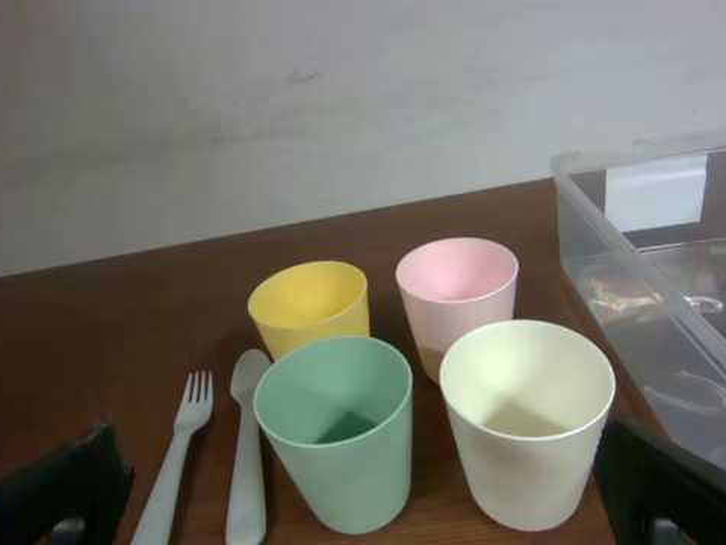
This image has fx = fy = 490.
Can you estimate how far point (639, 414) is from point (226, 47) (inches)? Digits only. 20.1
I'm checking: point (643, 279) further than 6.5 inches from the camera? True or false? true
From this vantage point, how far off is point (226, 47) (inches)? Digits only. 20.8
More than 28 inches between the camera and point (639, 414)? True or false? false
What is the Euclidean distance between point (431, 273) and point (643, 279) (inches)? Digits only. 5.2
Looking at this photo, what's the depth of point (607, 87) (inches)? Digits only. 22.0
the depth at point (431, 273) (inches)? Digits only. 13.6
